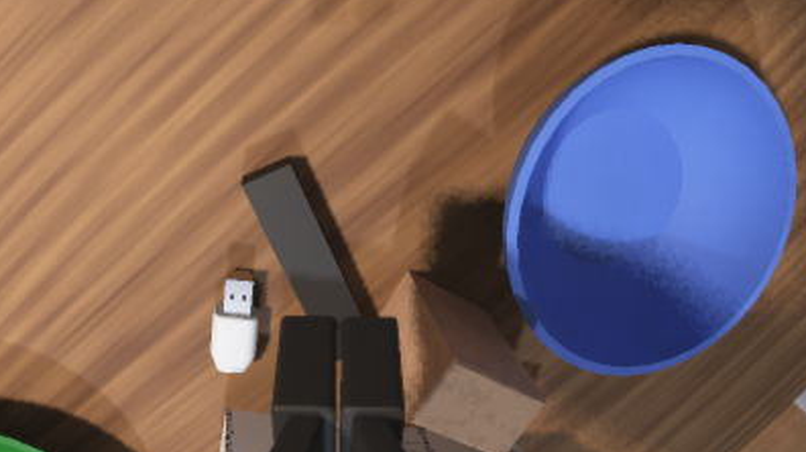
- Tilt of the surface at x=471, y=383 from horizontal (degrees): 1
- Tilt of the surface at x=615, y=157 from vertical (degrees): 90
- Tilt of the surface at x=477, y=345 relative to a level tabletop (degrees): 90
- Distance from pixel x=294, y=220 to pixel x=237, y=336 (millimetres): 40
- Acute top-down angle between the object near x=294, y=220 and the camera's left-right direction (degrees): 68
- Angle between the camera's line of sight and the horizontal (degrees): 67
